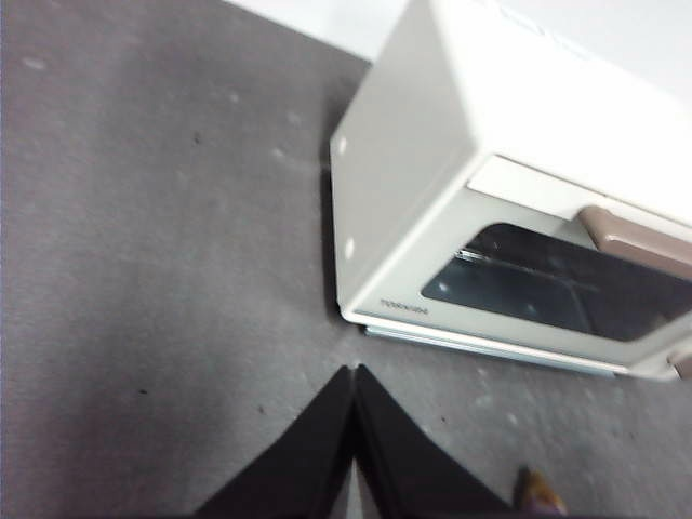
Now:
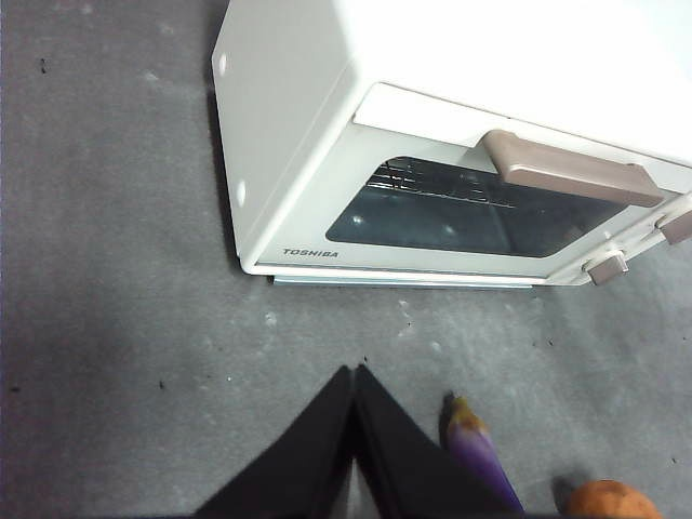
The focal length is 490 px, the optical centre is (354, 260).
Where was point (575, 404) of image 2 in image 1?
[657, 504]
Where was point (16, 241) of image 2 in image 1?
[161, 269]
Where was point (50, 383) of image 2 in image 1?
[173, 391]
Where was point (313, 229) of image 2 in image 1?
[410, 284]
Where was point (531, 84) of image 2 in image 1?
[625, 169]
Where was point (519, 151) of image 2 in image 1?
[614, 225]
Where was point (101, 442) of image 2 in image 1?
[207, 451]
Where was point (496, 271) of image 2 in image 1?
[578, 353]
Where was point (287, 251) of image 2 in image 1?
[383, 302]
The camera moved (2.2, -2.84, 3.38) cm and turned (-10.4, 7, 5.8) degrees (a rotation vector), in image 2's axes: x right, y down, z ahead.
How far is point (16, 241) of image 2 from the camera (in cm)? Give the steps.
Same point in image 1: (161, 269)
Lens distortion: small
Corrected for the turn = (161, 269) rotated by (10.4, -7, -5.8) degrees = (83, 201)
Disparity in x = 83 − 16 = 67 px
Pixels from centre = 83 − 354 = -271 px
Depth = (focal length × move right − pixels from centre × move ahead) ÷ disparity = (490 × 2.2 − (-271) × 3.38) ÷ 67 = (1078 − (-915.98)) ÷ 67 = 1993.98 ÷ 67 = 29.8 cm
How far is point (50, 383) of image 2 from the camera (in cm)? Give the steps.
Same point in image 1: (173, 391)
Lens distortion: small
Corrected for the turn = (173, 391) rotated by (10.4, -7, -5.8) degrees = (120, 324)
Disparity in x = 120 − 50 = 70 px
Pixels from centre = 120 − 354 = -234 px
Depth = (focal length × move right − pixels from centre × move ahead) ÷ disparity = (490 × 2.2 − (-234) × 3.38) ÷ 70 = (1078 − (-790.92)) ÷ 70 = 1868.92 ÷ 70 = 26.7 cm
